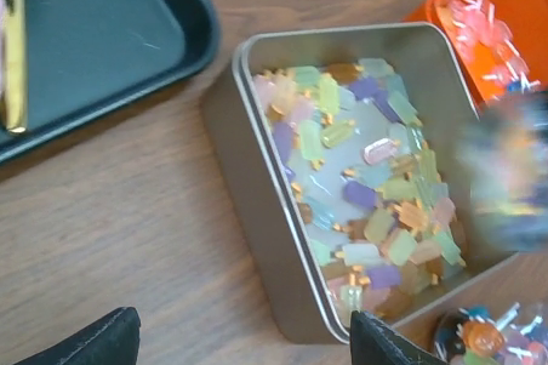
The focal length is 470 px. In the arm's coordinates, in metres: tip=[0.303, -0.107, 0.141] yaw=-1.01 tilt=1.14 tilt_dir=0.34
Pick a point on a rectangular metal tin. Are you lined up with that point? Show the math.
Rectangular metal tin: pixel (414, 47)
Spot straight below the gripper: (150, 335)
Gap right in the image ≈ 0.182 m
Gap up in the image ≈ 0.221 m
Image right, in the arm's axes = (cos(yaw), sin(yaw)) = (cos(-1.01), sin(-1.01)) = (0.532, -0.847)
Image up, in the arm's axes = (-sin(yaw), cos(yaw)) = (0.847, 0.532)
Move = gap right · image right + gap up · image up = 0.182 · (0.532, -0.847) + 0.221 · (0.847, 0.532) = (0.284, -0.037) m
New position = tip + move = (0.303, -0.107) + (0.284, -0.037) = (0.587, -0.144) m
Length of the move = √(0.284² + (-0.037)²) = 0.286 m
Lined up (within 0.02 m)? 0.286 ≥ 0.02, so no
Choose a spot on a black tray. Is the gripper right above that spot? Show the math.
Black tray: pixel (123, 24)
Spot straight below the gripper: (150, 335)
Gap right in the image ≈ -0.031 m
Gap up in the image ≈ 0.185 m
Image right, in the arm's axes = (cos(yaw), sin(yaw)) = (cos(-1.01), sin(-1.01)) = (0.532, -0.847)
Image up, in the arm's axes = (-sin(yaw), cos(yaw)) = (0.847, 0.532)
Move = gap right · image right + gap up · image up = -0.031 · (0.532, -0.847) + 0.185 · (0.847, 0.532) = (0.140, 0.125) m
New position = tip + move = (0.303, -0.107) + (0.140, 0.125) = (0.443, 0.018) m
Length of the move = √(0.140² + 0.125²) = 0.188 m
Lined up (within 0.02 m)? 0.188 ≥ 0.02, so no
